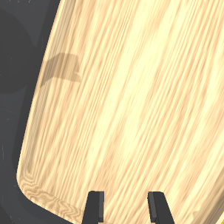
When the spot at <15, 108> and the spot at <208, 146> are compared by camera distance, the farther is the spot at <15, 108>.
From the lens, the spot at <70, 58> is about 8.9 inches away.
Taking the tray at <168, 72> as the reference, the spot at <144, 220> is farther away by 1.4 inches.
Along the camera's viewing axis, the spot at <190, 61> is 7.9 inches out.
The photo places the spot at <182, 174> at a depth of 8.8 inches.
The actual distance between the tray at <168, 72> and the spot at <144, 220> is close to 5.5 inches.
